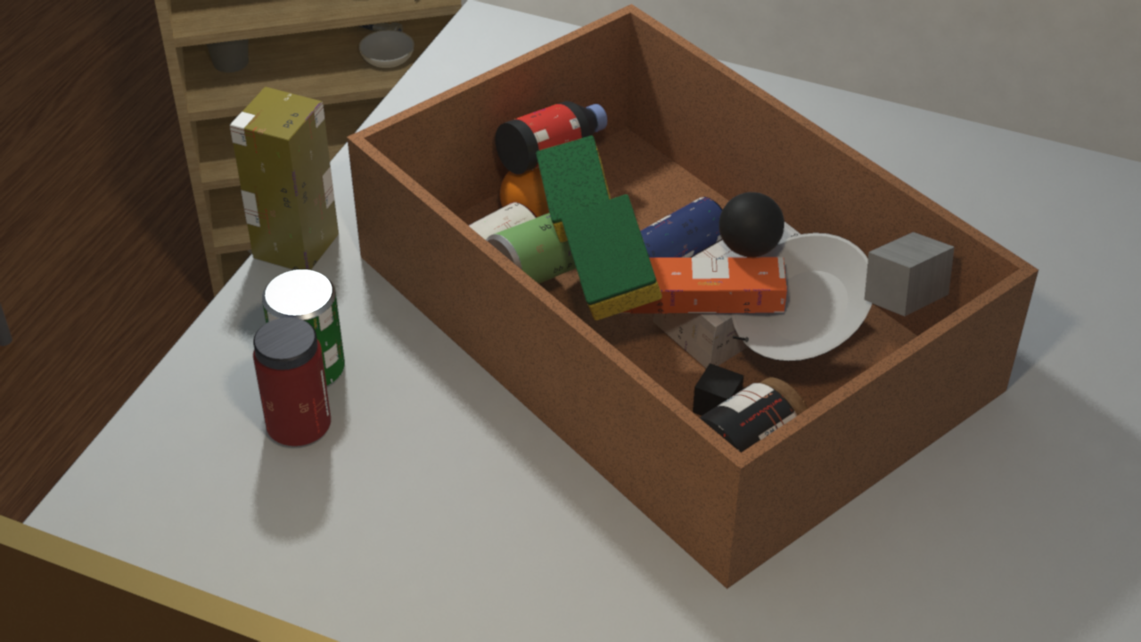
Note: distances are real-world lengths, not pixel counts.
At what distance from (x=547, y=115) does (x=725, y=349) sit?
334mm

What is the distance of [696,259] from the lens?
1688 millimetres

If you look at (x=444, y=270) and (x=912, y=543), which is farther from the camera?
(x=444, y=270)

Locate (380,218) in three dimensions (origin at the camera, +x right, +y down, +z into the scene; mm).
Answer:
(-204, -111, 1776)

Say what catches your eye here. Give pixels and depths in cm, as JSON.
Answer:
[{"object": "block", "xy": [908, 273], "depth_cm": 157.7}, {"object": "plate", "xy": [811, 299], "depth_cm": 169.1}]

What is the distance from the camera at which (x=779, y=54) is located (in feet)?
6.899

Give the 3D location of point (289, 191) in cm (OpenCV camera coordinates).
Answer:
(-30.1, -13.9, 176.6)

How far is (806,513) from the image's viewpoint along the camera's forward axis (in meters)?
1.557

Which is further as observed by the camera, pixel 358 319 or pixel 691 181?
pixel 691 181

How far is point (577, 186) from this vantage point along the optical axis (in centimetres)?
172.1

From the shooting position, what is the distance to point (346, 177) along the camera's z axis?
1.969 meters

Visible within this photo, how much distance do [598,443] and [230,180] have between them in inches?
58.65

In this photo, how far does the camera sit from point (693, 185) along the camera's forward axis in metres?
1.955

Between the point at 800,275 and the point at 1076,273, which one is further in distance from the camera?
the point at 1076,273

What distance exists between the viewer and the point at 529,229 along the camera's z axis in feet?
5.680

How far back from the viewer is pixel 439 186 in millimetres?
1870

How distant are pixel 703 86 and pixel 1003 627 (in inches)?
27.59

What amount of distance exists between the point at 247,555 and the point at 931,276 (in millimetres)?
710
